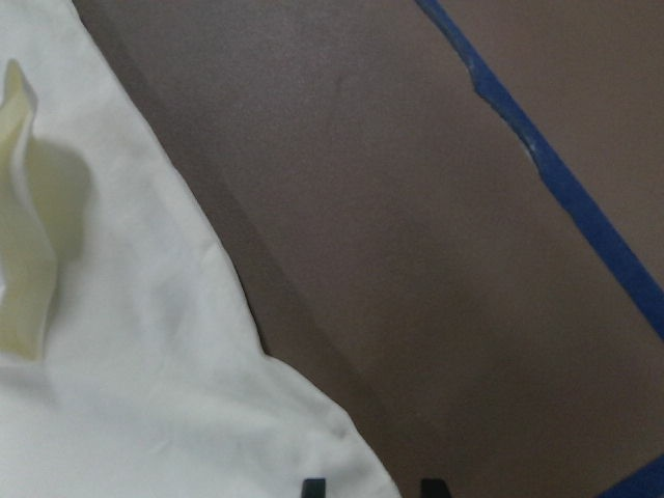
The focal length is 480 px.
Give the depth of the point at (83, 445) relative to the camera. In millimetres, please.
About 176 millimetres from the camera.
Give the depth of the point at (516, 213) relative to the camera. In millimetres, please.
About 172 millimetres from the camera.
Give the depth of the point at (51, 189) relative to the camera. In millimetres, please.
About 191 millimetres from the camera.
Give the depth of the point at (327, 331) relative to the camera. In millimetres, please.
About 174 millimetres from the camera.
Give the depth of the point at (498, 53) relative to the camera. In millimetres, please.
About 181 millimetres from the camera.
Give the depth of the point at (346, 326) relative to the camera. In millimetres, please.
About 173 millimetres from the camera.
